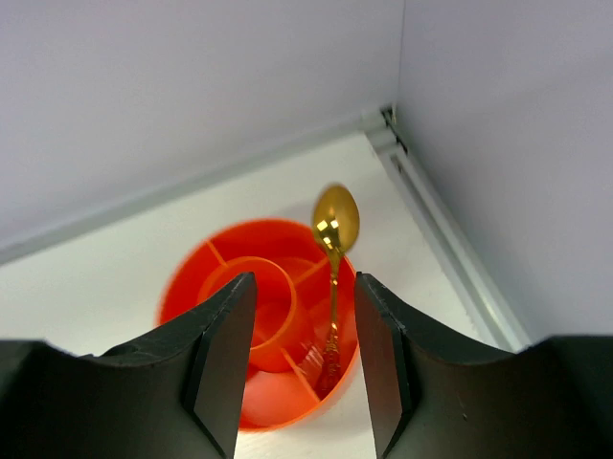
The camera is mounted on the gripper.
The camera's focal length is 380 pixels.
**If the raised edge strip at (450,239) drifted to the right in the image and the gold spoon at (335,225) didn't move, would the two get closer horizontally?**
no

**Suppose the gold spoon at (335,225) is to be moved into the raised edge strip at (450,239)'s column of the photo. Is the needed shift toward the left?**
no

